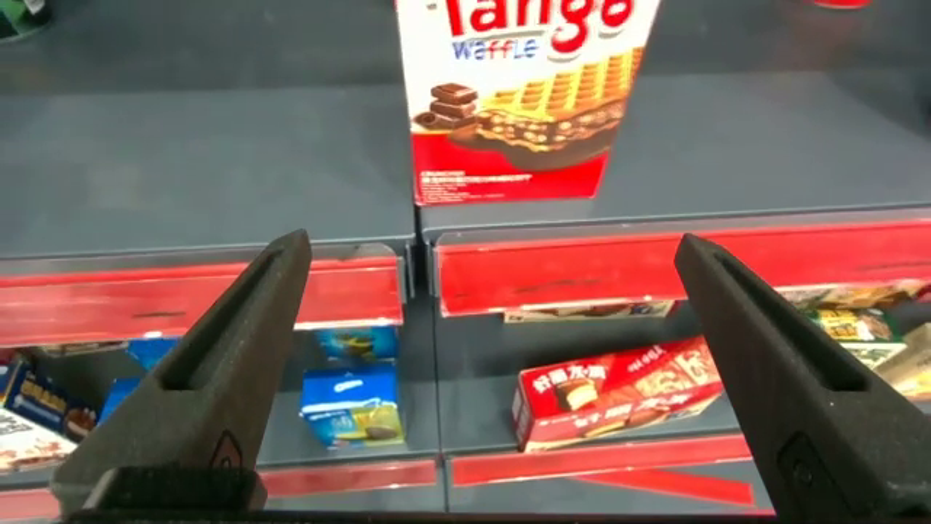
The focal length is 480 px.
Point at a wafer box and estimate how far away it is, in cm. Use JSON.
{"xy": [517, 95], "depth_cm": 19.8}
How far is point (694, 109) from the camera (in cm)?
30.0
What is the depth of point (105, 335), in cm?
24.5
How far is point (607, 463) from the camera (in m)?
0.566
